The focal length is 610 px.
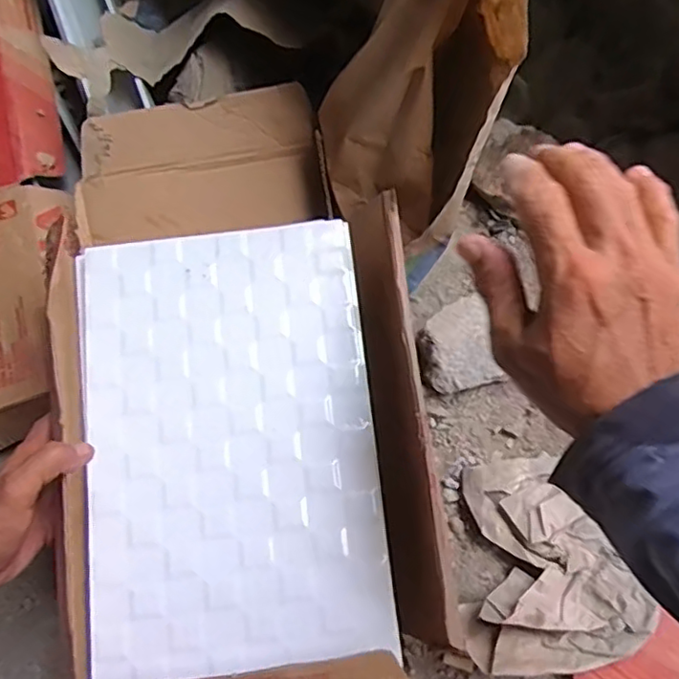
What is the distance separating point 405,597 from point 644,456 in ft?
0.930

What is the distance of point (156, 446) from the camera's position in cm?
53.4

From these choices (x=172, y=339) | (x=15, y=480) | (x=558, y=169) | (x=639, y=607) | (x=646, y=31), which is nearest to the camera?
(x=558, y=169)

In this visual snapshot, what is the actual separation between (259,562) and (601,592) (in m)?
0.274

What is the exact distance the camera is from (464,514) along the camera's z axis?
22.48 inches

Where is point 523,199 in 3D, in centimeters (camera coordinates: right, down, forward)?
(9.1, -6.9, 31.3)

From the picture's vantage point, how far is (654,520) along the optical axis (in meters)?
0.280

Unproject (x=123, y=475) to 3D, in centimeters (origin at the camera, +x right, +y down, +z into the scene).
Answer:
(-19.3, 12.2, 53.2)

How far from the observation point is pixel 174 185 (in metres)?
0.666

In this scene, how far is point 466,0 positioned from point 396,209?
0.561 feet

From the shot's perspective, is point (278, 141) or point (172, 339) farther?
point (278, 141)

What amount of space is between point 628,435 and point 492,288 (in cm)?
9.7

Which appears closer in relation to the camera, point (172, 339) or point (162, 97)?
point (172, 339)

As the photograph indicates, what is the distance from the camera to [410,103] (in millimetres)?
540

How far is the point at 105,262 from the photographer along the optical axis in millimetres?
590

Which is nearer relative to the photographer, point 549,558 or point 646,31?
point 549,558

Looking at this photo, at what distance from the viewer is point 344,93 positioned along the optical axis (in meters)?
0.575

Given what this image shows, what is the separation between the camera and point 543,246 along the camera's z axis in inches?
11.79

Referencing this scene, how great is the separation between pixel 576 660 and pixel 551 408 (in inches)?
11.09

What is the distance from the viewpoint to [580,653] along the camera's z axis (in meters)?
0.481

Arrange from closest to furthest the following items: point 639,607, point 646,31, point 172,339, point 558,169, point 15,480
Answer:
point 558,169 → point 15,480 → point 639,607 → point 172,339 → point 646,31

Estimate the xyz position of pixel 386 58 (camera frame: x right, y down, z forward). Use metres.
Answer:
(0.039, -0.237, 0.536)

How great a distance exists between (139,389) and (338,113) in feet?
1.042
